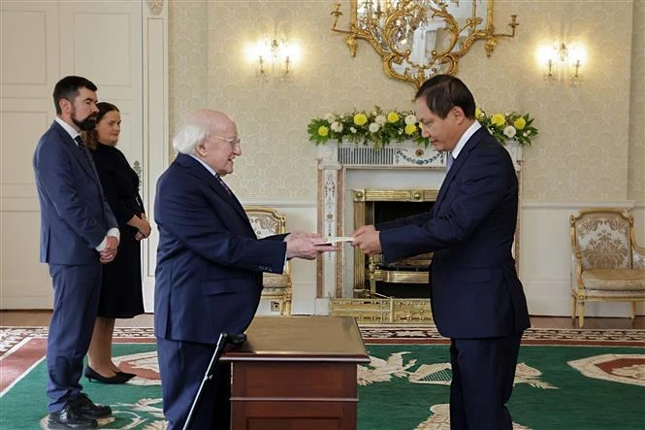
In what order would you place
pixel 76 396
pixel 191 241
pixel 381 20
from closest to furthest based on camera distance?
1. pixel 191 241
2. pixel 76 396
3. pixel 381 20

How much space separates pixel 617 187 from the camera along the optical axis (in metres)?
8.23

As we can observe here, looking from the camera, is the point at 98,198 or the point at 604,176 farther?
the point at 604,176

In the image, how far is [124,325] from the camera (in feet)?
24.7

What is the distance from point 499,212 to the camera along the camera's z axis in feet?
10.4

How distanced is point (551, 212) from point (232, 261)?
581cm

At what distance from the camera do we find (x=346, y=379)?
2.67m

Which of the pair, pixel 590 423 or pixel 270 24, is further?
pixel 270 24

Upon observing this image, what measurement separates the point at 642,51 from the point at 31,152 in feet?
20.0

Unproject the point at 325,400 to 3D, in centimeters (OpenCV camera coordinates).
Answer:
(1, 58, 266)

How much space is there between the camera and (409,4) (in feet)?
26.6

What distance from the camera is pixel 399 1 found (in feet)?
26.7

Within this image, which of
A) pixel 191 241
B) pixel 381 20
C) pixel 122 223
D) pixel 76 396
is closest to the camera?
pixel 191 241

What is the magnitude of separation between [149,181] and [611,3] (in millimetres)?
4784

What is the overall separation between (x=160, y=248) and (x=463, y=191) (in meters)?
1.15

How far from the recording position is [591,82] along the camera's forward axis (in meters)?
8.16

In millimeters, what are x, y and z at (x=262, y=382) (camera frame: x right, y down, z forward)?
(-191, 533, 2689)

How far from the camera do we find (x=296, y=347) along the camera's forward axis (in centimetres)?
279

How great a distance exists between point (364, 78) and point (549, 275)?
2.64 metres

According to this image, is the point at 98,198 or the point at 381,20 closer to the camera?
the point at 98,198

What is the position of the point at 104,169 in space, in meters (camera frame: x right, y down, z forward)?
(-1.37, -0.29, 5.31)

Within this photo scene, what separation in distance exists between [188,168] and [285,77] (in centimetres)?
515

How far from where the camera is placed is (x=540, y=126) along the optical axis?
321 inches
